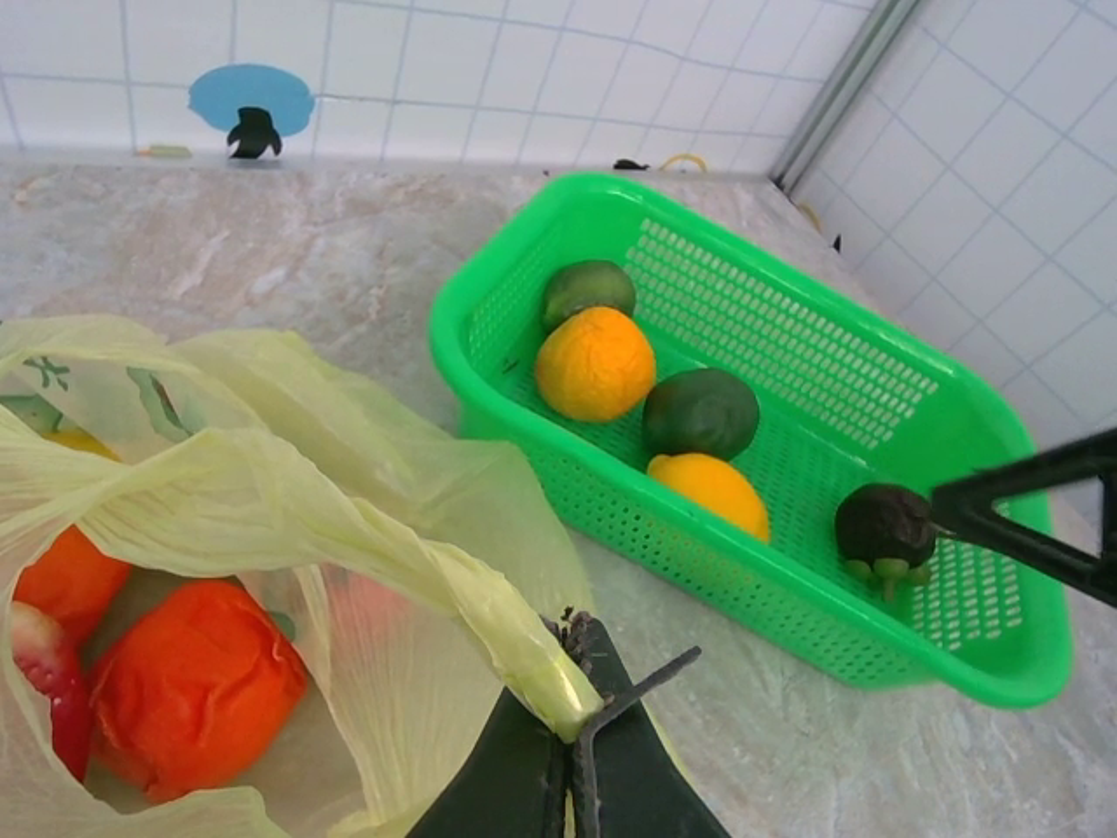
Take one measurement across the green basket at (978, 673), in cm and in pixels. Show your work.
True size ≈ 37.8 cm
Edges: (460, 269), (1069, 618)
Size in the image = √((1069 - 460)² + (618 - 269)²) = 702 px
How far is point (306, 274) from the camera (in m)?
0.467
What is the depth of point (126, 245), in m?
0.431
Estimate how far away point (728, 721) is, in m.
0.366
